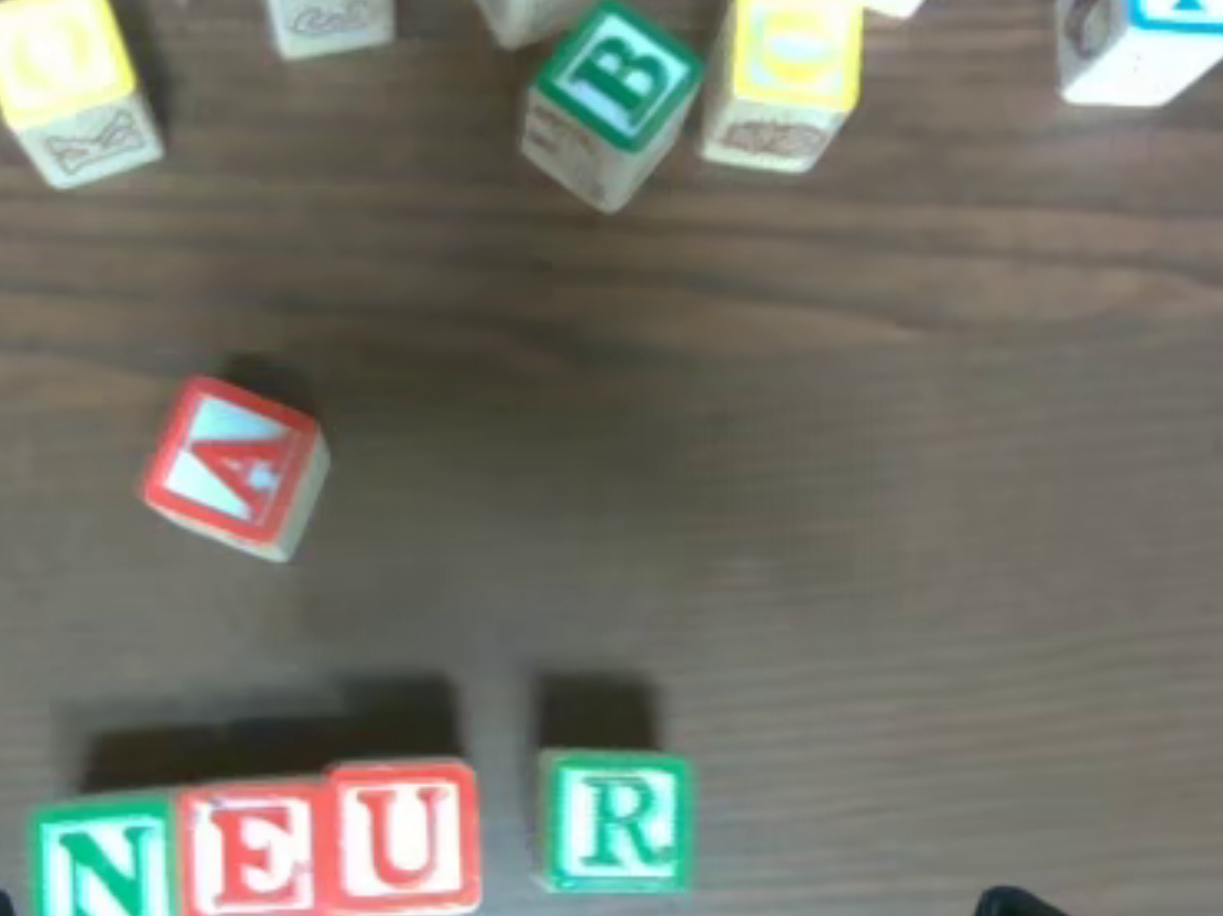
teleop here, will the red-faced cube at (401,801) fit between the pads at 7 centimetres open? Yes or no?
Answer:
yes
